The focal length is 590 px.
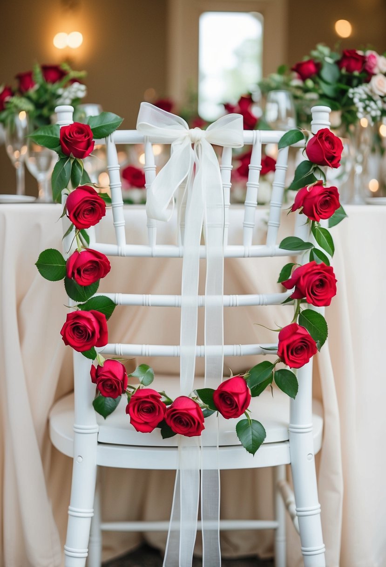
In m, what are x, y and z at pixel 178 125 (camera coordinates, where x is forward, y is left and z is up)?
(0.87, 0.02, 0.24)

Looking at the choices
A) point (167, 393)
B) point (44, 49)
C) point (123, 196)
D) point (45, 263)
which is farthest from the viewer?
point (44, 49)

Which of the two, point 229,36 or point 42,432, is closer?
point 42,432

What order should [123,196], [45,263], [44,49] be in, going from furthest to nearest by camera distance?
[44,49] > [123,196] > [45,263]

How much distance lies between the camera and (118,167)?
0.91 meters

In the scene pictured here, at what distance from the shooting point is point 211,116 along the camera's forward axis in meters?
5.32

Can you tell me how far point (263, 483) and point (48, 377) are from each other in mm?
619

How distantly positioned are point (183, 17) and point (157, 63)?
44 cm

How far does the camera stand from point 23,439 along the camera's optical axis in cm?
113

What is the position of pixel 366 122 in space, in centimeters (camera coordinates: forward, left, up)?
(146, -43, 40)

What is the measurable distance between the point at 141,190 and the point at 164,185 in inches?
49.3

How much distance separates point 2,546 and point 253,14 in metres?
5.01

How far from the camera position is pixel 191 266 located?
0.89 metres

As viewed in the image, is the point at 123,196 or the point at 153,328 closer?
the point at 153,328

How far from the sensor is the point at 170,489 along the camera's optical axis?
1.47 meters

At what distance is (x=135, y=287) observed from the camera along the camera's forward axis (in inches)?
46.3

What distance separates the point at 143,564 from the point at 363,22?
4942mm

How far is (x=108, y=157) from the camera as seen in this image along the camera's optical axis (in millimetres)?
895

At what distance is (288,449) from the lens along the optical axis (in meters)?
0.97

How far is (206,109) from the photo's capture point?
536cm

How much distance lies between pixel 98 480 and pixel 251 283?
0.53 metres

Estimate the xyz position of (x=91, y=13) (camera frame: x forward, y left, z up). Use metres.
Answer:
(5.05, 0.88, 2.32)
